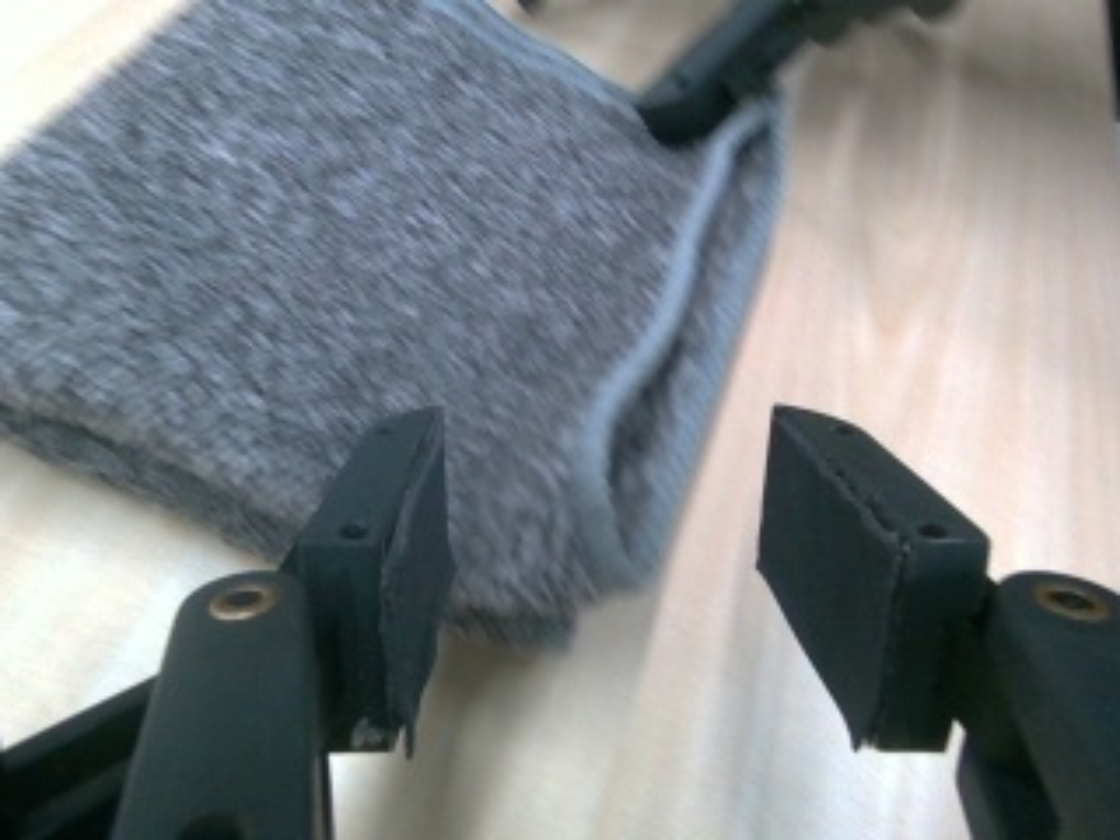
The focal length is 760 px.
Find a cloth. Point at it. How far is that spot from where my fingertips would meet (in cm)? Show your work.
Where the fingertips would meet: at (597, 470), depth ≈ 11.4 cm
Cloth: at (355, 218), depth ≈ 15.7 cm
Ahead = object depth − fingertip depth = 15.7 − 11.4 = 4.3 cm
Right of the fingertips ≈ -4.6 cm
Down from the fingertips ≈ -4.9 cm
Straight-line distance = √(ahead² + right² + down²) = √(4.3² + (-4.6)² + (-4.9)²) = 8.0 cm
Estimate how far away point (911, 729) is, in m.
0.07
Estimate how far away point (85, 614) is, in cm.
12.3
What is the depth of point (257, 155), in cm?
15.6
